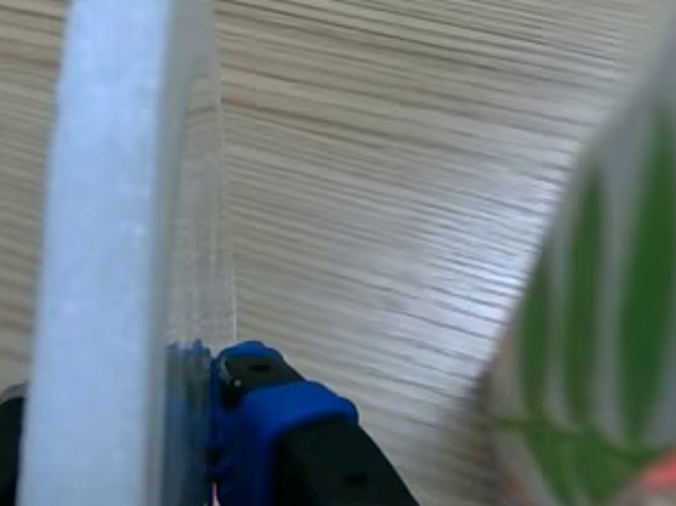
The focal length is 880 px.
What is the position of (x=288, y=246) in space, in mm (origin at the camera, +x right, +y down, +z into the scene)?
(-12, -1, 209)

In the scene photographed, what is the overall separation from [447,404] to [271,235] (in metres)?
0.057

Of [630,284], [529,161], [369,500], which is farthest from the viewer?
[529,161]

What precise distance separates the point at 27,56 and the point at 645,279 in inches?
6.95

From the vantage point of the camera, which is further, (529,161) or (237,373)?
(529,161)

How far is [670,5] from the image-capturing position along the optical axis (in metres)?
0.233

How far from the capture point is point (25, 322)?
20.2cm

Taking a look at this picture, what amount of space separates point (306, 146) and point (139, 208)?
0.162 m

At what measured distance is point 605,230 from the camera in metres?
0.119

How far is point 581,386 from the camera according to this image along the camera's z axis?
0.131m

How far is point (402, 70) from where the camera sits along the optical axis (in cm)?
22.7

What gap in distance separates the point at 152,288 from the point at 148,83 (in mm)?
15

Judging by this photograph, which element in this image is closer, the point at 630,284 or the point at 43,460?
the point at 43,460

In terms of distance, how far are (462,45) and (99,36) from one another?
17.7 centimetres

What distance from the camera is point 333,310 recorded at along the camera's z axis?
7.98 inches

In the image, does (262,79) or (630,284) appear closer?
(630,284)

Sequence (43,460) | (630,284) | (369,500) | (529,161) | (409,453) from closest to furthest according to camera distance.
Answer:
(43,460) → (369,500) → (630,284) → (409,453) → (529,161)

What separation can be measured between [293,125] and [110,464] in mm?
173

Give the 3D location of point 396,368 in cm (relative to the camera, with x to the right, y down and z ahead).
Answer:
(1.3, 2.6, 19.8)

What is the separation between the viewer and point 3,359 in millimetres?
198

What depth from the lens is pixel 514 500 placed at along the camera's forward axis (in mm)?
186

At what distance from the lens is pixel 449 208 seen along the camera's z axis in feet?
0.697

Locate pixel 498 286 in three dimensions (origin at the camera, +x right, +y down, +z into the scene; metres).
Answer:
(0.037, 0.008, 0.205)
